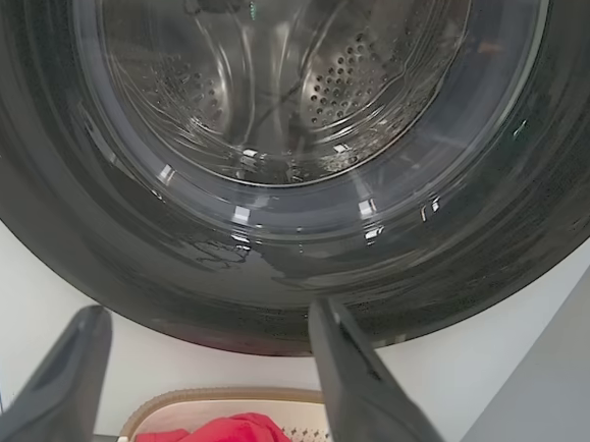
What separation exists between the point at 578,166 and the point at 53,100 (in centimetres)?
34.5

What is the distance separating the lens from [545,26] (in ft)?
1.047

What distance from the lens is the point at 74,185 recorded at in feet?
1.067

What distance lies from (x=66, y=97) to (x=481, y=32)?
0.271 m

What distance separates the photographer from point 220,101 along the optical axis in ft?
1.182

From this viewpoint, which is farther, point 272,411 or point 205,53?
point 272,411

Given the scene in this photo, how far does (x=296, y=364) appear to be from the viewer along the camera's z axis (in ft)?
1.568

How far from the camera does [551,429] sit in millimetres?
719

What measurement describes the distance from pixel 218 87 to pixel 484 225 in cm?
21.4

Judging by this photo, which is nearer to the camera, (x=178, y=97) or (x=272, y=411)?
(x=178, y=97)

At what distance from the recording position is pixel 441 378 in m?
0.516

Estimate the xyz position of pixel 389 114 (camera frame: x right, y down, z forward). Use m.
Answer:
(0.068, -0.078, 0.377)

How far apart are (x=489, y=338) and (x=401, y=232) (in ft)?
0.568

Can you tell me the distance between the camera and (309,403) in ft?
1.596

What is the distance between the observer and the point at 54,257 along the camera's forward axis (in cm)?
34.6

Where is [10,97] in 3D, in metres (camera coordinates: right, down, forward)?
(-0.176, -0.077, 0.288)

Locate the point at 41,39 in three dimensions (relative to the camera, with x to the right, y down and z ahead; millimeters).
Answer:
(-155, -112, 286)

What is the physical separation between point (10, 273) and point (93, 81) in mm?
179

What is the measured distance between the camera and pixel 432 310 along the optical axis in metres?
0.402

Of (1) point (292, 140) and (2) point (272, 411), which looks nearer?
(1) point (292, 140)

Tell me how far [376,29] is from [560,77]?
0.384 feet
